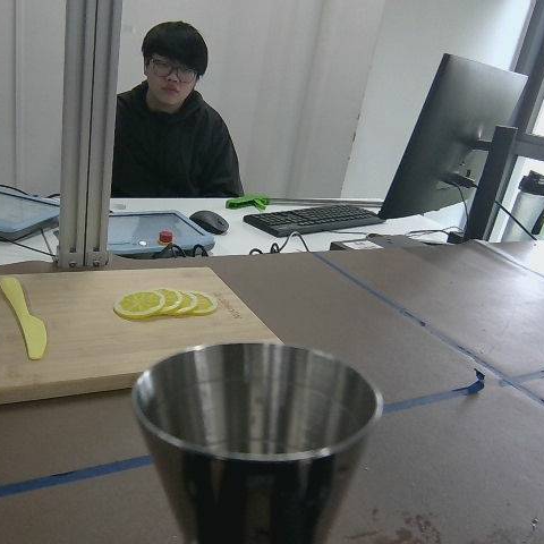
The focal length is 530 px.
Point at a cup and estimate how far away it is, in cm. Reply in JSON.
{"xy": [255, 430], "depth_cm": 18.0}
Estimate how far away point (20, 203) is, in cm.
121.3
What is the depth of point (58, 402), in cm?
46.1
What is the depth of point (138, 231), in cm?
113.6
